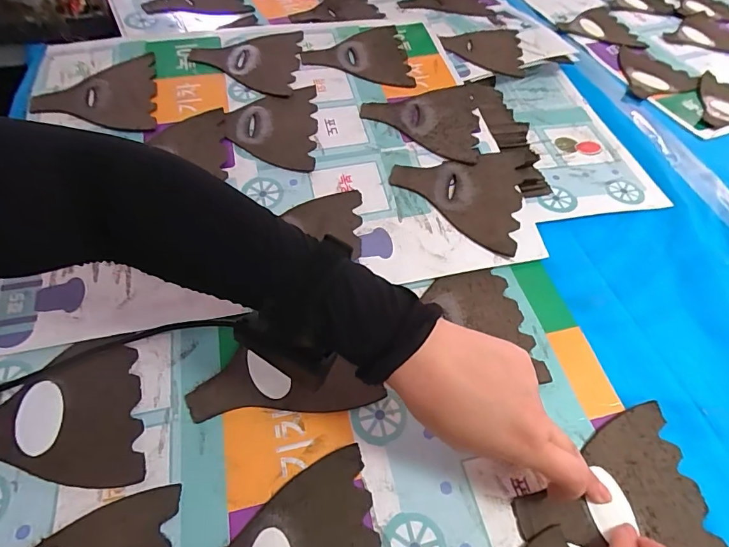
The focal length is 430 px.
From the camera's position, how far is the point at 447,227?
15.56 inches

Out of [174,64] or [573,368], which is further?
[174,64]

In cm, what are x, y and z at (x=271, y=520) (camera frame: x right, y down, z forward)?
(-5.8, 15.4, 26.7)

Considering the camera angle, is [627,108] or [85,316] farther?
[627,108]

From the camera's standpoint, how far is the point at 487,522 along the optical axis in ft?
0.899

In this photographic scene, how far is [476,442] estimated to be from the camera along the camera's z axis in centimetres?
24.7

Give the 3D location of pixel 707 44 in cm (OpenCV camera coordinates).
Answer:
(51.9, -34.6, 64.9)

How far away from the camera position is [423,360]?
0.788 ft

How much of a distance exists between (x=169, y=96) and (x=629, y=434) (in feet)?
1.726

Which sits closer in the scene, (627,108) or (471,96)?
(471,96)

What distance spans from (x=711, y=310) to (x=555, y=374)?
0.169 metres

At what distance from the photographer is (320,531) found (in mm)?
266

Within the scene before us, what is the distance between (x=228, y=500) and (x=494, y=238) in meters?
0.297

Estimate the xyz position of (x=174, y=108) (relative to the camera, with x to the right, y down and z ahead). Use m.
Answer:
(-0.200, -0.173, 0.452)

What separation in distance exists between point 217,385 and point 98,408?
7.9cm

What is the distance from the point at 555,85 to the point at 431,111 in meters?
0.211

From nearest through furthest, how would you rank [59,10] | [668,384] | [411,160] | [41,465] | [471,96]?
[41,465] < [668,384] < [411,160] < [471,96] < [59,10]

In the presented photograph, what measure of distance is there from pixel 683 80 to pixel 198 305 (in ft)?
2.234

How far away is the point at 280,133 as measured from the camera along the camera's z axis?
0.434m

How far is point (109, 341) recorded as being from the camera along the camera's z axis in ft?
1.067

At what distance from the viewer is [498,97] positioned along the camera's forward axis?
0.498m

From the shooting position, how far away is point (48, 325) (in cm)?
33.3

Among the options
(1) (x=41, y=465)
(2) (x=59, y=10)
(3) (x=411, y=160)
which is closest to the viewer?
(1) (x=41, y=465)
